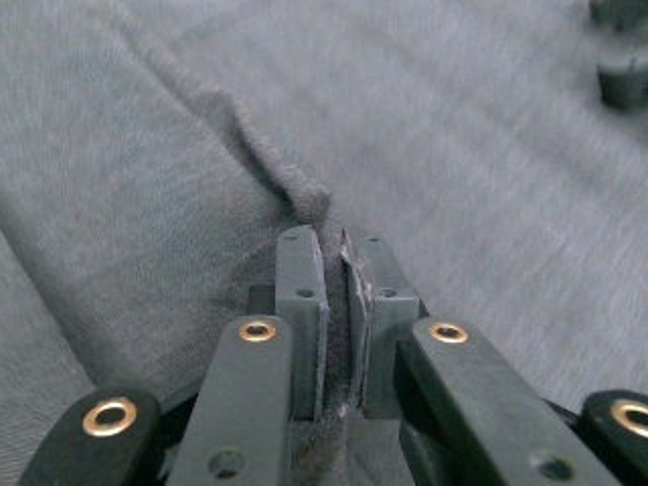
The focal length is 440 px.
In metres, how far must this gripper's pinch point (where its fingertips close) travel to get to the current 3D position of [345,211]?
0.038

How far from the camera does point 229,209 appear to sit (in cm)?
12.9

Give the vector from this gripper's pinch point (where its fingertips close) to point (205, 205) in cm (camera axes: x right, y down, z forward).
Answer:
(-3.6, -1.9, 1.4)

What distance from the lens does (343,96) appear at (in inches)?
6.71

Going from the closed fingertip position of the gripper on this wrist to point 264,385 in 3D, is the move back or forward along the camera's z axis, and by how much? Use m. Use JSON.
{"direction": "back", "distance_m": 0.054}

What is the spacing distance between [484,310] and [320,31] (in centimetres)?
12.8

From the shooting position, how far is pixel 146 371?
9.8 centimetres

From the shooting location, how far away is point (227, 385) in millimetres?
60

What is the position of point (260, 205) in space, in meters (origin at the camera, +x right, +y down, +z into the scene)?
(-0.020, -0.011, 0.134)

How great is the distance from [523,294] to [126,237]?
12.6 centimetres

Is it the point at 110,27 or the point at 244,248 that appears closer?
the point at 244,248

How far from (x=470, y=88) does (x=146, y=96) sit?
0.129m

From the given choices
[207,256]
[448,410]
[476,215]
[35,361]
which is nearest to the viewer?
[448,410]

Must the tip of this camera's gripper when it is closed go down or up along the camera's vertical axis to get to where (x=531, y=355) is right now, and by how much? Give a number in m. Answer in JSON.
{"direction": "down", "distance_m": 0.028}

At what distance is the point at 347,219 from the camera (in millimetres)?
141

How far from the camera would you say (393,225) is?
152 mm

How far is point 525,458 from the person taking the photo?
0.164ft

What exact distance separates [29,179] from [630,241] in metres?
0.206

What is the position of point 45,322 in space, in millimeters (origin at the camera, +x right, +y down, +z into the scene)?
(-67, 19, 100)

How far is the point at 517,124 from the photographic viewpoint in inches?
7.19

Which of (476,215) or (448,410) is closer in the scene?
(448,410)

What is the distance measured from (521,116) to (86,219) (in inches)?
6.59

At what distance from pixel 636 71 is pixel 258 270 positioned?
0.166m

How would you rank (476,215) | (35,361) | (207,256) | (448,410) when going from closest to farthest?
(448,410) < (35,361) < (207,256) < (476,215)

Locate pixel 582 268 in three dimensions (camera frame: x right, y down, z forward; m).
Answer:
(0.090, 0.009, 0.160)

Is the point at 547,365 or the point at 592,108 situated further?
the point at 592,108

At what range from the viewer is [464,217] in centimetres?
15.9
